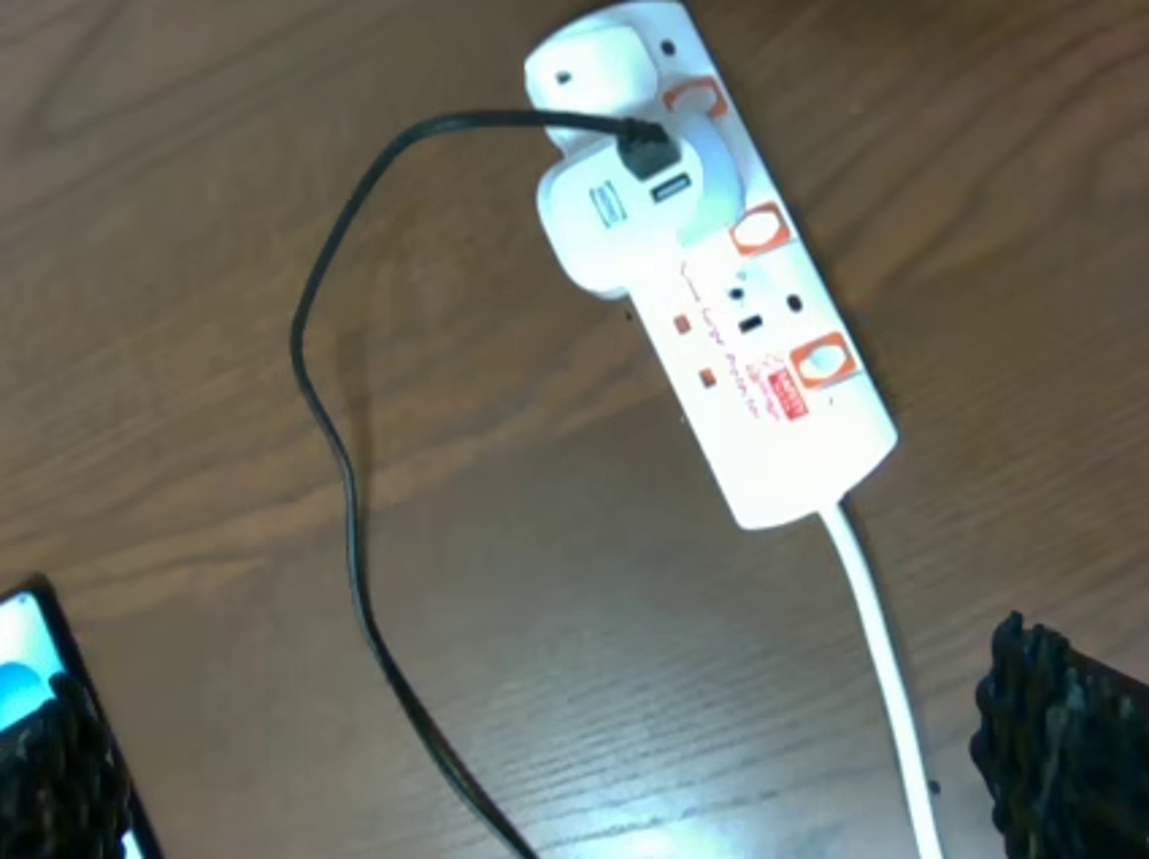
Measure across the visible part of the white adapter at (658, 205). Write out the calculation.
Actual size ≈ 20.4 cm
Opposite edges: (568, 28), (814, 513)
Size in pixels = √((814 - 568)² + (513 - 28)²) = 544 px
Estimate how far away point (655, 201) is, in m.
0.297
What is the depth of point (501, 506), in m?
0.372
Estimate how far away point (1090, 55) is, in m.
0.316
